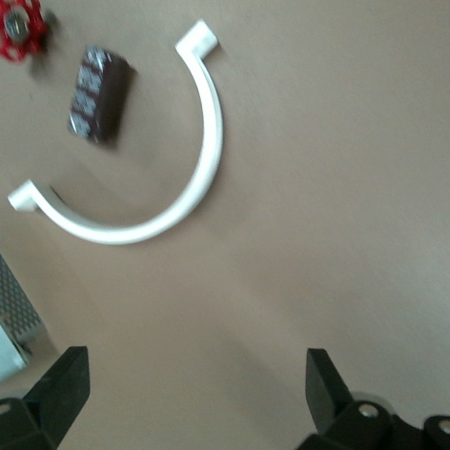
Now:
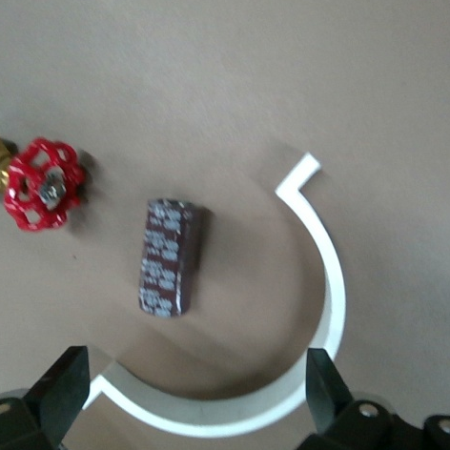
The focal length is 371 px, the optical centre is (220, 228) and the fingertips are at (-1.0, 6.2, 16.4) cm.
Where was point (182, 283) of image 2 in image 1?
[102, 116]
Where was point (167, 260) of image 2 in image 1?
[91, 92]
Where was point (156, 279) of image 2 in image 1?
[81, 105]
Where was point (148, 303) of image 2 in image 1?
[72, 123]
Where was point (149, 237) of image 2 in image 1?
[80, 71]
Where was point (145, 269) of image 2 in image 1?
[74, 96]
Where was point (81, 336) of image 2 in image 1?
[25, 162]
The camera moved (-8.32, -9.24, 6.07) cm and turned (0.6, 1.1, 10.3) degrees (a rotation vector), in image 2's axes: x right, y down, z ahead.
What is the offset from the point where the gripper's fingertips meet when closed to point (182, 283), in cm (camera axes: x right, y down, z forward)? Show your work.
Match in image 1: (102, 116)
Lens distortion: small
Without the rotation = (102, 116) rotated by (-0.6, -1.1, -10.3) degrees = (77, 143)
Disparity in y = 143 - 283 = -140 px
Pixels from centre = 143 - 228 = -85 px
Depth = (focal length × move down - pixels from centre × move ahead) / disparity = (371 × (-9.24) - (-85) × 6.07) / (-140) = (-3428.04 - (-515.95)) / (-140) = -2912.09 / (-140) = 20.8 cm
Right of the camera = (x - centre x) × depth / focal length = (182 - 220) × 20.8 / 371 = -2.1 cm
Down from the camera = (y - centre y) × depth / focal length = (283 - 228) × 20.8 / 371 = 3.1 cm
From the fingertips = (right, down, depth) - fingertips = (-2.1, 3.1, 20.8) - (-1.0, 6.2, 16.4) = (-1.1, -3.1, 4.4) cm
Would closing now pinch that exact spot? no
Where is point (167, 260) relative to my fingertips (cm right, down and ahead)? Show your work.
Match in image 1: (91, 92)
Lens distortion: small
Without the rotation = (91, 92) rotated by (-0.6, -1.1, -10.3) degrees = (61, 121)
Disparity in y = 121 - 260 = -139 px
Pixels from centre = 121 - 228 = -107 px
Depth = (focal length × move down - pixels from centre × move ahead) / disparity = (371 × (-9.24) - (-107) × 6.07) / (-139) = (-3428.04 - (-649.49)) / (-139) = -2778.55 / (-139) = 20.0 cm
Right of the camera = (x - centre x) × depth / focal length = (167 - 220) × 20.0 / 371 = -2.9 cm
Down from the camera = (y - centre y) × depth / focal length = (260 - 228) × 20.0 / 371 = 1.7 cm
From the fingertips = (right, down, depth) - fingertips = (-2.9, 1.7, 20.0) - (-1.0, 6.2, 16.4) = (-1.9, -4.5, 3.6) cm
Would closing now pinch that exact spot? no
